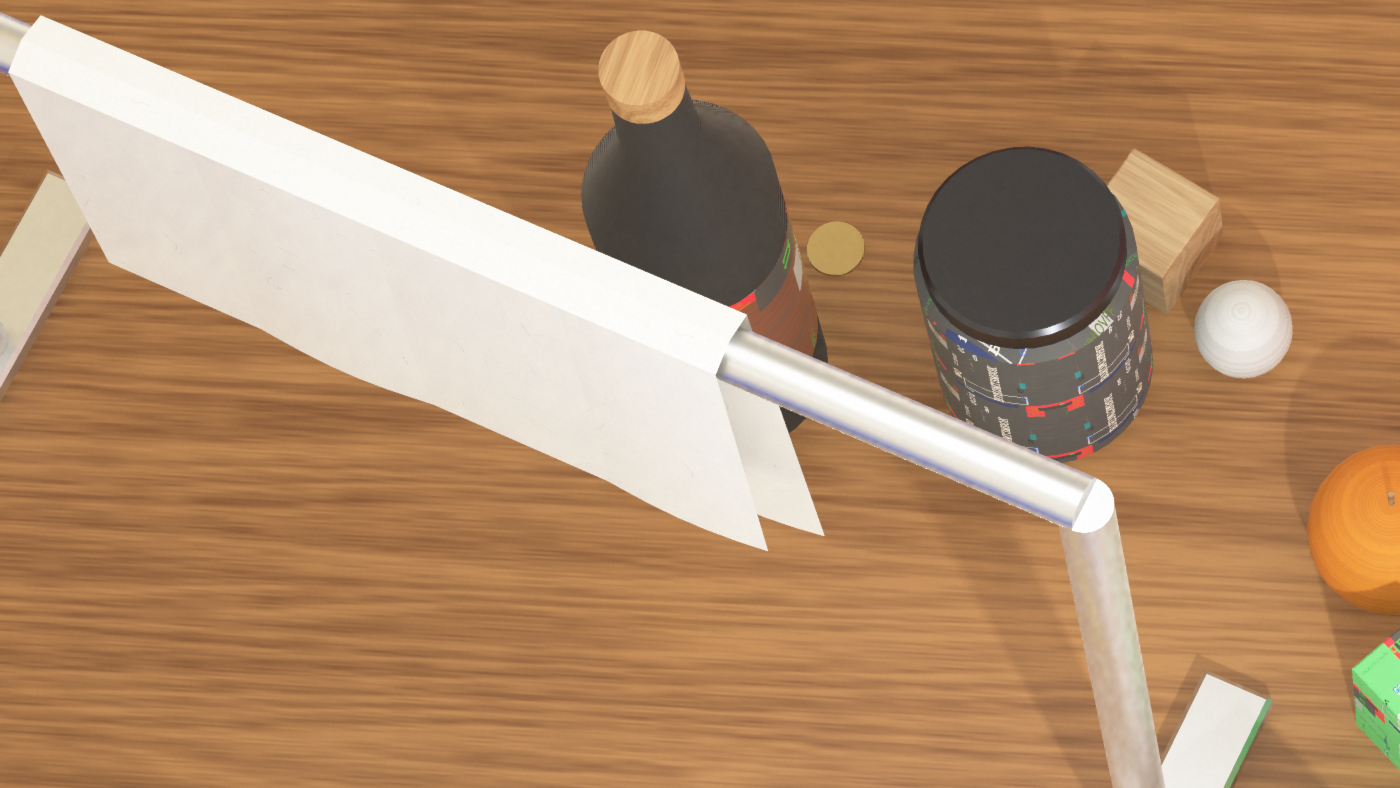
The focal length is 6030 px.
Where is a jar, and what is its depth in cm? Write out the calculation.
Position in the image: (1034, 302)
Endpoints: (926, 327), (1141, 284)
Span in pixels = √((1141 - 926)² + (327 - 284)²) = 219 px
True span ≈ 8.5 cm
Distance from the camera = focal length · true span / span in pixels = 6030 · 8.5 / 219 = 234.0 cm
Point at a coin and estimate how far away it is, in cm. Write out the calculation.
Position in the image: (835, 249)
Endpoints: (836, 221), (836, 276)
Span in pixels = 276 - 221 = 55 px
True span ≈ 2.4 cm
Distance from the camera = focal length · true span / span in pixels = 6030 · 2.4 / 55 = 263.1 cm
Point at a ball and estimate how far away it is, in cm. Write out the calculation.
Position in the image: (1243, 329)
Endpoints: (1194, 329), (1292, 329)
Span in pixels = 1292 - 1194 = 98 px
True span ≈ 3.9 cm
Distance from the camera = focal length · true span / span in pixels = 6030 · 3.9 / 98 = 240.0 cm
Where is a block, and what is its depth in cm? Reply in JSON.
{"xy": [1166, 225], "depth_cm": 244.2}
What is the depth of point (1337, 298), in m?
2.466
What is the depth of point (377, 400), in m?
2.503
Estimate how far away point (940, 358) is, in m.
2.396
